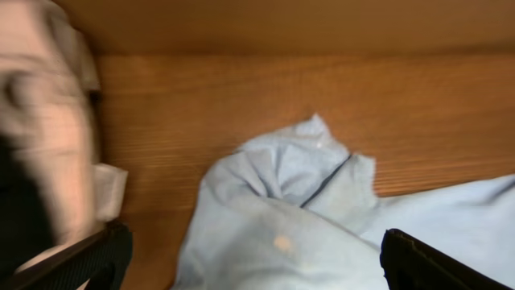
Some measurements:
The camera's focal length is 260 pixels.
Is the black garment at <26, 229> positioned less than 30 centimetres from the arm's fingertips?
Yes.
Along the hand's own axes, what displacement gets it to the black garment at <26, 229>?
13.3 centimetres left, 3.7 centimetres down and 4.2 centimetres forward.
